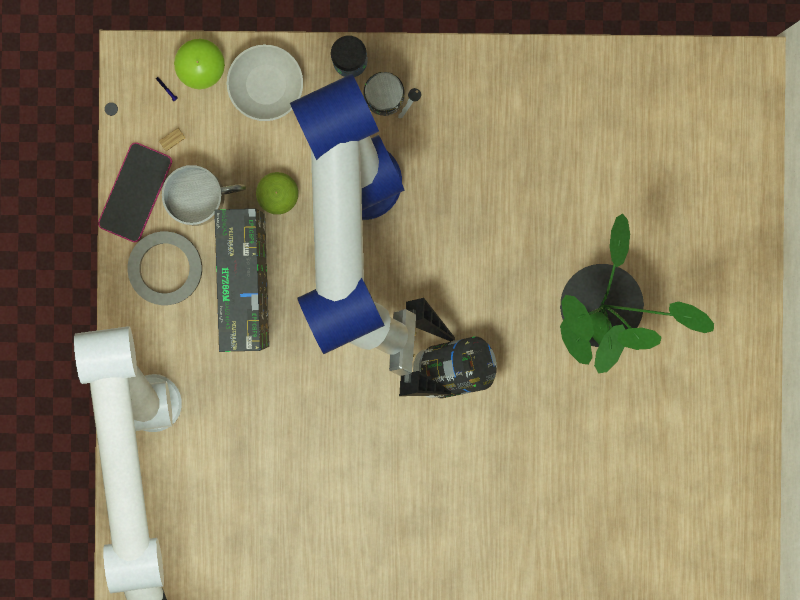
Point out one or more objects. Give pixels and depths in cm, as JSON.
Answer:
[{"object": "jar", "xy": [384, 93], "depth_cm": 416.9}, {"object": "can", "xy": [349, 56], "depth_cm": 413.7}]

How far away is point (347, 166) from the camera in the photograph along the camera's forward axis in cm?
390.4

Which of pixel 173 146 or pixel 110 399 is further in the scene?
pixel 173 146

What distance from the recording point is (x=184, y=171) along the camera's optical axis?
4.26m

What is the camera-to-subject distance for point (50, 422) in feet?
16.89

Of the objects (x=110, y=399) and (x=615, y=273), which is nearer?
(x=110, y=399)

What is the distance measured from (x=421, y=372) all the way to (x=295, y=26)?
1166 millimetres

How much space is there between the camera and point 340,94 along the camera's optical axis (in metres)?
3.87

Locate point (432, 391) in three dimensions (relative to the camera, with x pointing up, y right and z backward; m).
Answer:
(-0.134, 0.048, -4.114)

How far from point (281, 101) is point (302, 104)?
384 mm

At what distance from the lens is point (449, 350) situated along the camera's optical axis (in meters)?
4.15

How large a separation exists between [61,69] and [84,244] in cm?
32.3

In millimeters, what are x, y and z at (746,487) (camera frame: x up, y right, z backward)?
(-285, 527, -4273)

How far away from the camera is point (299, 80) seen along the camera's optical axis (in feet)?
13.91

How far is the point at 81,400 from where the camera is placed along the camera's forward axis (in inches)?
202.63

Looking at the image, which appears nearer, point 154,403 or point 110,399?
point 110,399

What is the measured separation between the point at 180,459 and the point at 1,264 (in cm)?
100.6

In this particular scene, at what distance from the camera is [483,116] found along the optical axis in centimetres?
427.1
